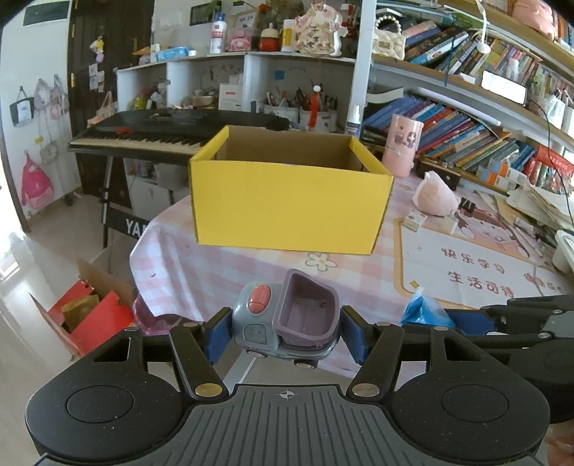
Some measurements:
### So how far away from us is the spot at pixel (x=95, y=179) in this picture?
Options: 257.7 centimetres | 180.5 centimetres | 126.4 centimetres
180.5 centimetres

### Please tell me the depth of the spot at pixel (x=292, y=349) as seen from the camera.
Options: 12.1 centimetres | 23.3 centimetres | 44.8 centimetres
12.1 centimetres

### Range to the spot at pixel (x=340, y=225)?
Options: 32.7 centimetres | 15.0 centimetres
32.7 centimetres

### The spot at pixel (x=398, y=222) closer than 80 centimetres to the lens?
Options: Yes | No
Yes

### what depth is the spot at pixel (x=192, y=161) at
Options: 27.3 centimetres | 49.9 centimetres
27.3 centimetres

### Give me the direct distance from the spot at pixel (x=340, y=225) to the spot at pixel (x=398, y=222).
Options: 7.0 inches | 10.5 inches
7.0 inches

